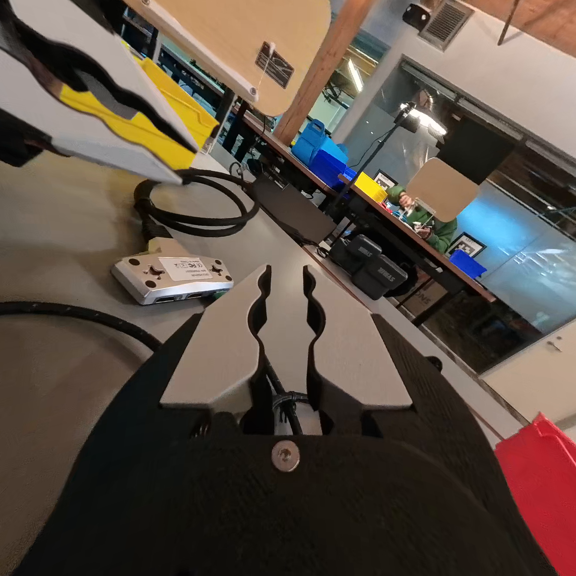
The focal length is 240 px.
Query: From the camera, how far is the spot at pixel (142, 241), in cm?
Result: 23.0cm.
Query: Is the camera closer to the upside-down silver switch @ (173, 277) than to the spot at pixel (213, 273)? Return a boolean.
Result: True
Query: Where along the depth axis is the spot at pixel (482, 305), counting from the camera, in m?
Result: 3.300m.
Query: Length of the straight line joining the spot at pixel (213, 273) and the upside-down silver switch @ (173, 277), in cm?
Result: 4.2cm.
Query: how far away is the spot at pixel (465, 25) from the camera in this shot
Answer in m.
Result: 2.806m.
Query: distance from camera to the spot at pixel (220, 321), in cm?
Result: 9.2cm.
